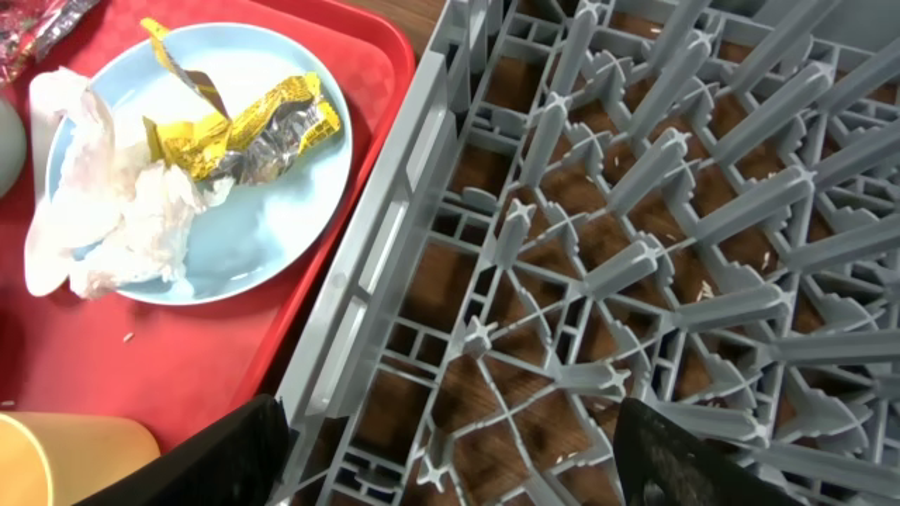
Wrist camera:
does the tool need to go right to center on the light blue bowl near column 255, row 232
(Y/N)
N

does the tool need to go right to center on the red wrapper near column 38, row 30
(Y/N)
N

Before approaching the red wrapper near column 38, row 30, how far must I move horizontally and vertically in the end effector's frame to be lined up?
left by 27.4 cm; up by 8.0 cm

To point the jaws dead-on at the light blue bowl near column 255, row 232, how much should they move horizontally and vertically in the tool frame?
left by 11.5 cm; down by 3.2 cm

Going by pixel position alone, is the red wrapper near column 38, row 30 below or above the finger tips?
above

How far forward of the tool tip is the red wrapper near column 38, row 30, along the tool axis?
26.3 cm

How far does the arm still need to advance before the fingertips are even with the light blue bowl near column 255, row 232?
18.0 cm

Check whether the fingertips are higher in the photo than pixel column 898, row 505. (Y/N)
Y

